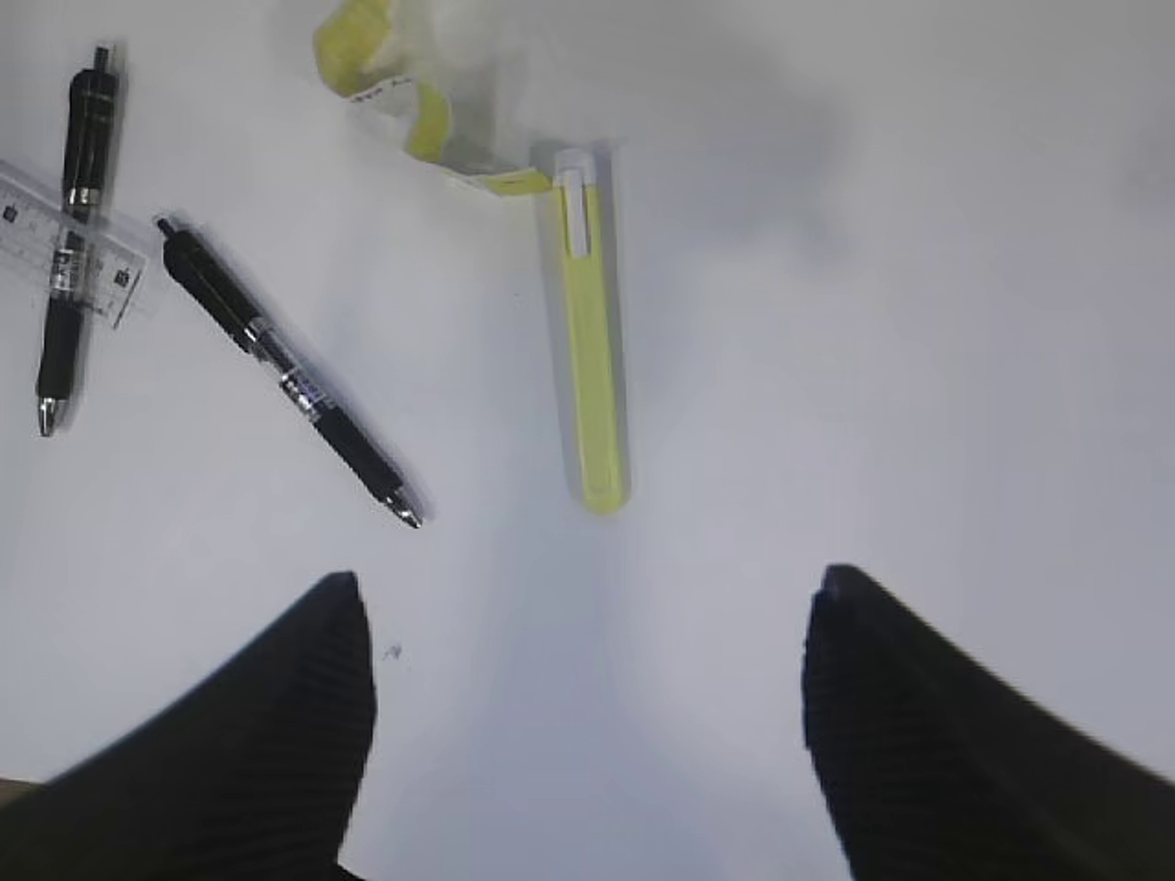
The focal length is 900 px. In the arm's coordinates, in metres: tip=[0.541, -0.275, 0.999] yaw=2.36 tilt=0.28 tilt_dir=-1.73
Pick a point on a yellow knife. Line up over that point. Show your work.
Yellow knife: at (590, 349)
Where the gripper would land: (667, 365)
Offset right in the image ≈ -0.027 m
Offset up in the image ≈ 0.007 m
Image right, in the arm's axes = (cos(yaw), sin(yaw)) = (cos(2.36), sin(2.36)) = (-0.710, 0.704)
Image up, in the arm's axes = (-sin(yaw), cos(yaw)) = (-0.704, -0.710)
Move = offset right × image right + offset up × image up = -0.027 × (-0.710, 0.704) + 0.007 × (-0.704, -0.710) = (0.014, -0.024) m
New position = tip + move = (0.541, -0.275) + (0.014, -0.024) = (0.555, -0.299) m
Length of the move = √(0.014² + (-0.024)²) = 0.028 m
Already lined up (within 0.02 m)? 0.028 ≥ 0.02, so no
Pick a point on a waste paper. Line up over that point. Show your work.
Waste paper: at (397, 83)
Where the gripper would land: (667, 365)
Offset right in the image ≈ -0.094 m
Offset up in the image ≈ 0.097 m
Image right, in the arm's axes = (cos(yaw), sin(yaw)) = (cos(2.36), sin(2.36)) = (-0.710, 0.704)
Image up, in the arm's axes = (-sin(yaw), cos(yaw)) = (-0.704, -0.710)
Move = offset right × image right + offset up × image up = -0.094 × (-0.710, 0.704) + 0.097 × (-0.704, -0.710) = (-0.002, -0.135) m
New position = tip + move = (0.541, -0.275) + (-0.002, -0.135) = (0.539, -0.410) m
Length of the move = √((-0.002)² + (-0.135)²) = 0.135 m
Already lined up (within 0.02 m)? 0.135 ≥ 0.02, so no
